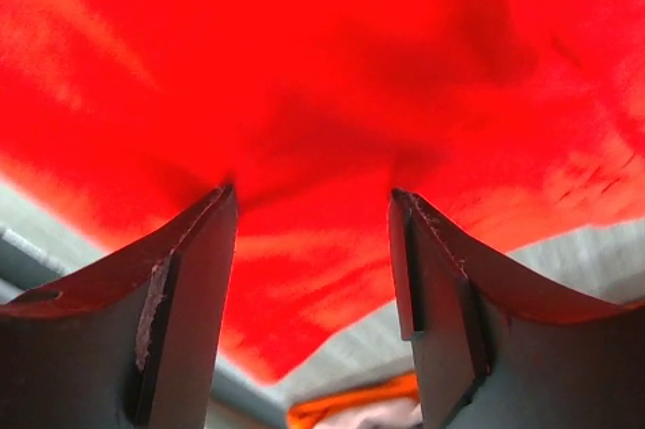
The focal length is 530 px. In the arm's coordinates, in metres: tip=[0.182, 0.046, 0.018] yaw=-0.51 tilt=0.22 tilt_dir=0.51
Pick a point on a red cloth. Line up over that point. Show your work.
Red cloth: at (485, 11)
Where the gripper would land: (309, 182)
Error right in the image ≈ 0.041 m
Error up in the image ≈ 0.053 m
Image right, in the arm's axes = (cos(yaw), sin(yaw)) = (cos(-0.51), sin(-0.51)) = (0.873, -0.488)
Image up, in the arm's axes = (-sin(yaw), cos(yaw)) = (0.488, 0.873)
Move = error right · image right + error up · image up = 0.041 · (0.873, -0.488) + 0.053 · (0.488, 0.873) = (0.062, 0.026) m
New position = tip + move = (0.182, 0.046) + (0.062, 0.026) = (0.244, 0.072) m
Length of the move = √(0.062² + 0.026²) = 0.067 m
Lined up before the move (within 0.02 m)? 0.067 ≥ 0.02, so no
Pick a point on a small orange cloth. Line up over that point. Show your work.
Small orange cloth: at (307, 414)
Where the gripper would land: (309, 182)
Error right in the image ≈ -0.002 m
Error up in the image ≈ -0.149 m
Image right, in the arm's axes = (cos(yaw), sin(yaw)) = (cos(-0.51), sin(-0.51)) = (0.873, -0.488)
Image up, in the arm's axes = (-sin(yaw), cos(yaw)) = (0.488, 0.873)
Move = error right · image right + error up · image up = -0.002 · (0.873, -0.488) + (-0.149) · (0.488, 0.873) = (-0.074, -0.129) m
New position = tip + move = (0.182, 0.046) + (-0.074, -0.129) = (0.108, -0.083) m
Length of the move = √((-0.074)² + (-0.129)²) = 0.149 m
Lined up before the move (within 0.02 m)? 0.149 ≥ 0.02, so no
